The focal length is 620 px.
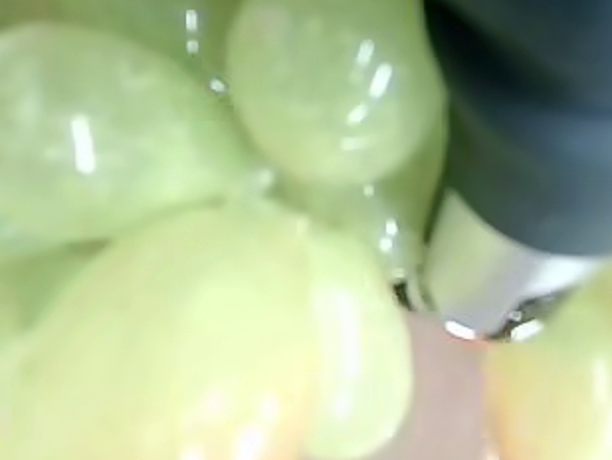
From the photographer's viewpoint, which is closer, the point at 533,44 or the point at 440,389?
the point at 533,44

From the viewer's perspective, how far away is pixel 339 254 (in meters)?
0.070

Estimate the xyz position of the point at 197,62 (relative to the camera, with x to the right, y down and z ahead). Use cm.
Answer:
(-1.1, -1.8, 6.6)

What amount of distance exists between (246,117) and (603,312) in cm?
5.9

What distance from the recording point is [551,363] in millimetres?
90

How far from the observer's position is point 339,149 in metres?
0.062

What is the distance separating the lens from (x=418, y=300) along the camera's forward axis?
0.081 meters

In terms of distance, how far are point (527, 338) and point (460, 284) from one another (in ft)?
0.071

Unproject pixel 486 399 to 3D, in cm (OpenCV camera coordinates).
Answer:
(2.9, 2.8, 10.0)

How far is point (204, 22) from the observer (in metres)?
0.066

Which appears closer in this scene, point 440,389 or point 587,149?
point 587,149

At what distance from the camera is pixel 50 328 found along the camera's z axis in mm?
61

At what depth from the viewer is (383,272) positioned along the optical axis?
0.075m

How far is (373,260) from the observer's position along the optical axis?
73 millimetres

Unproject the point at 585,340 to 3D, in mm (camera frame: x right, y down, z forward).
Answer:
(40, 16, 88)

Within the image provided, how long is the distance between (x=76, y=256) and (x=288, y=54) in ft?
0.101

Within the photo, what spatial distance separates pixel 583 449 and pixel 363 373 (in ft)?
0.141

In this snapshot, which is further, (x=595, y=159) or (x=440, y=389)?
(x=440, y=389)

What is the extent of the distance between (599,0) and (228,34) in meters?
0.038

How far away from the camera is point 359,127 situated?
0.061 metres
